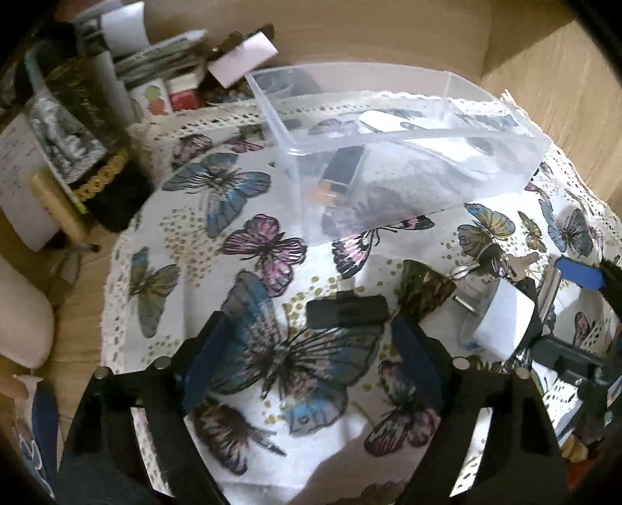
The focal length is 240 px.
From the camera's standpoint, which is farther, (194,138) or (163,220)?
(194,138)

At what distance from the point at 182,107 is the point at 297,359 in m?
0.24

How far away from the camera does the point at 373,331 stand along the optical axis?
118mm

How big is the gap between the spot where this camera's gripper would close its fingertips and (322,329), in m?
0.01

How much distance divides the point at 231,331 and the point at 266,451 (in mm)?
68

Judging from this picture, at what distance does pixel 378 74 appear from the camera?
20.2 centimetres

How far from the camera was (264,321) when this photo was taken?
0.401 ft

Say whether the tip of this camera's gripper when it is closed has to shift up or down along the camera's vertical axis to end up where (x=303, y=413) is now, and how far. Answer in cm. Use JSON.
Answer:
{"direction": "down", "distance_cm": 4.3}

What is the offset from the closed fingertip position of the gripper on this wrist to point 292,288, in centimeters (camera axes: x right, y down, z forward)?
(-1.0, -1.4, 0.2)

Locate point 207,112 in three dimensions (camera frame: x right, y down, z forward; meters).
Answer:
(-0.104, -0.138, 0.193)

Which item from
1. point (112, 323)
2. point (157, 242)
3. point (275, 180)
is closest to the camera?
point (112, 323)

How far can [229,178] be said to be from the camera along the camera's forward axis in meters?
0.18

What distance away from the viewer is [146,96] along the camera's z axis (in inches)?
5.81

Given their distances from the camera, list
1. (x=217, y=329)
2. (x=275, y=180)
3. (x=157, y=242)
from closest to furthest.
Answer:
(x=217, y=329) → (x=157, y=242) → (x=275, y=180)

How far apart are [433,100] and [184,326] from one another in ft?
1.28

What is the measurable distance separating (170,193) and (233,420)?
174 millimetres

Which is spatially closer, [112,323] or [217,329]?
[217,329]

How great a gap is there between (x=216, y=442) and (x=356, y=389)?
75mm

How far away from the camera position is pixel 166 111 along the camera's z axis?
17.1cm

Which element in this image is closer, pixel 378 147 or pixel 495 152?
pixel 378 147

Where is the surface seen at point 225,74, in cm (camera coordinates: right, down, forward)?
(-9.0, -18.6, 19.0)

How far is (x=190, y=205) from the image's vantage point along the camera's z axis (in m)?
0.17

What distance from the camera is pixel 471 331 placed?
0.10m

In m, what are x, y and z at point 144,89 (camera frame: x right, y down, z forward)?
(-0.153, -0.148, 0.141)

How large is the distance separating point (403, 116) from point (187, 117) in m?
0.25

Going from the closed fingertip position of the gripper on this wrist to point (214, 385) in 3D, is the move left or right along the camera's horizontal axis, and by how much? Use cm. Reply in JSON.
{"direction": "left", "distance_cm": 4.9}

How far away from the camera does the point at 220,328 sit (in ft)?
0.32
